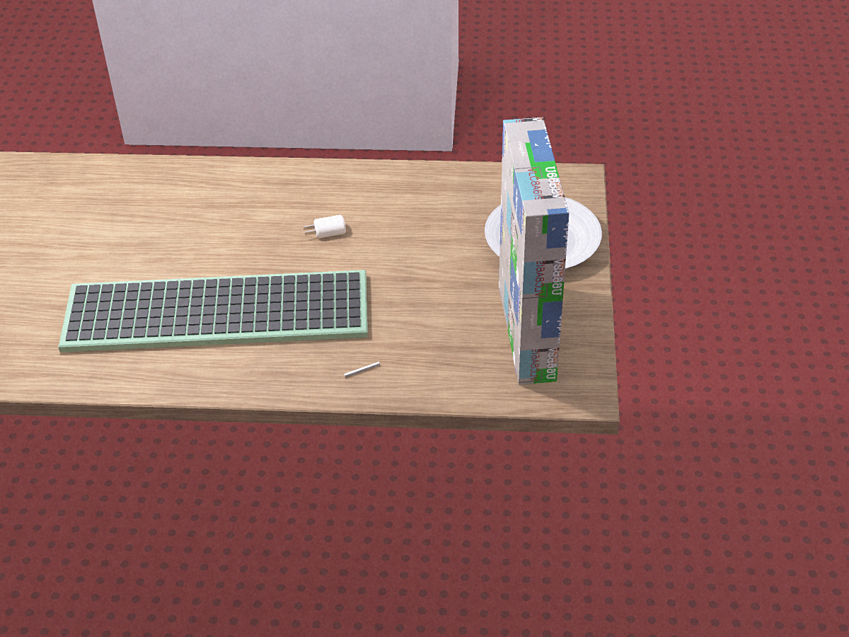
Between the box located at 532,249 and the keyboard located at 215,311, the nearer to the camera turns out to be the box.
The distance from the surface at 570,258 to the box located at 532,249 is 1.1 feet.
Of the surface at 550,245 and the charger located at 327,226, the one sitting further away is the charger located at 327,226.
As for the surface at 131,332 and the surface at 766,298, the farther away is the surface at 766,298.
Compared with the surface at 574,400, the surface at 733,54 is farther from the lens by 6.4 feet.
